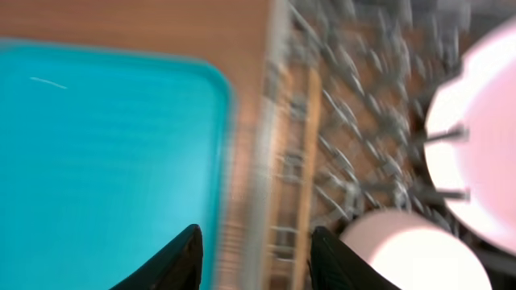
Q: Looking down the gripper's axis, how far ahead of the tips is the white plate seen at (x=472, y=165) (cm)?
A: 14.2 centimetres along the approach axis.
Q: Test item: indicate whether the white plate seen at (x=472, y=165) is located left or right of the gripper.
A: Hmm, right.
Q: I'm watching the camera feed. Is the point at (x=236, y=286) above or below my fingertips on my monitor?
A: In the picture, the point at (x=236, y=286) is below the fingertips.
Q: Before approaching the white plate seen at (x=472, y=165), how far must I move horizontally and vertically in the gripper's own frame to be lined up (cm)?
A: Shift 20.2 centimetres to the right and 4.8 centimetres down.
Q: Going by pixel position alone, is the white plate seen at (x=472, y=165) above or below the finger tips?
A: The white plate seen at (x=472, y=165) appears above the finger tips in the picture.
